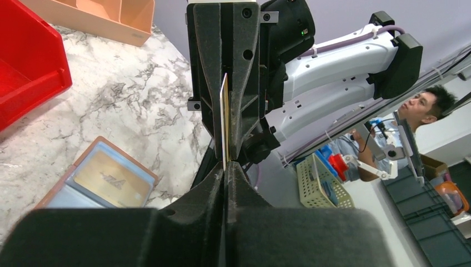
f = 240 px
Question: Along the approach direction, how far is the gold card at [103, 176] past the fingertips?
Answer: Roughly 0.074 m.

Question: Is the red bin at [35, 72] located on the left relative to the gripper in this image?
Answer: Yes.

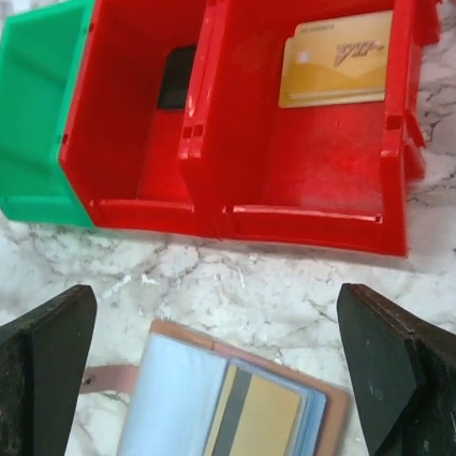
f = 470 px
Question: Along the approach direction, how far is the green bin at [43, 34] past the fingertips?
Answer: Roughly 0.324 m.

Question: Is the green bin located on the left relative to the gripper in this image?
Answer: Yes.

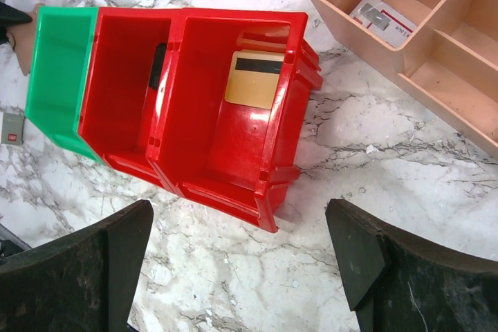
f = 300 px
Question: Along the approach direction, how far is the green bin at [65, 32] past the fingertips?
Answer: Roughly 0.301 m.

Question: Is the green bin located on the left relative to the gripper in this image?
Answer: Yes.

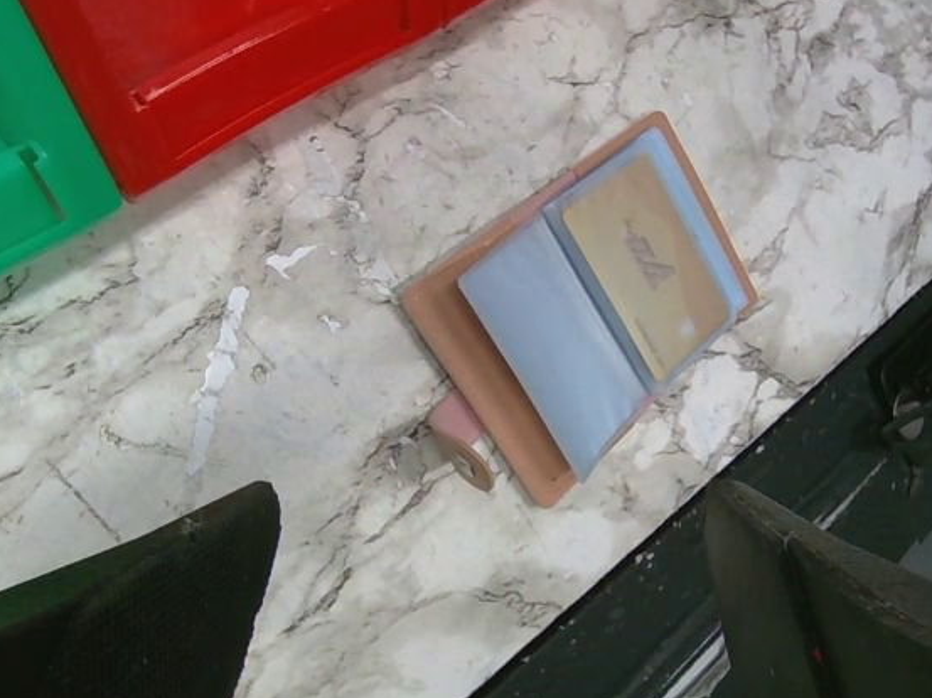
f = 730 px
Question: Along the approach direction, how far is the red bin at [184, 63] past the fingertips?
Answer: Roughly 0.112 m.

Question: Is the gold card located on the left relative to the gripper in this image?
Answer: No.

